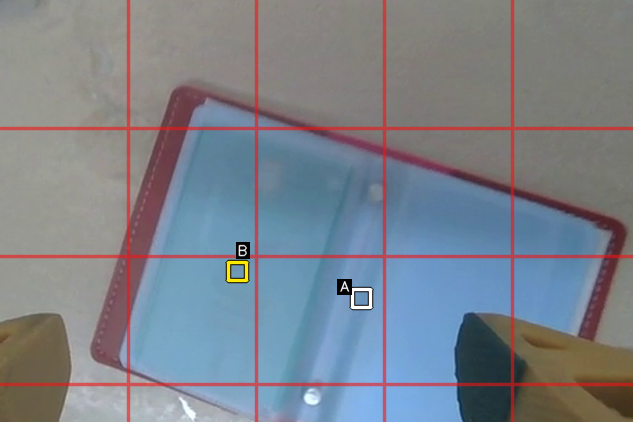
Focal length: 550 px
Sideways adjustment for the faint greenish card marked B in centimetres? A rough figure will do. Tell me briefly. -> I'd say 1cm left.
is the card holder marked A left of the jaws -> no
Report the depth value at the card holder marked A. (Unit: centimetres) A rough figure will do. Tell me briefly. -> Looks like 18cm.
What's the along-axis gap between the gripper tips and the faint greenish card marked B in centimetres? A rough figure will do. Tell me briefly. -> Something like 8cm.
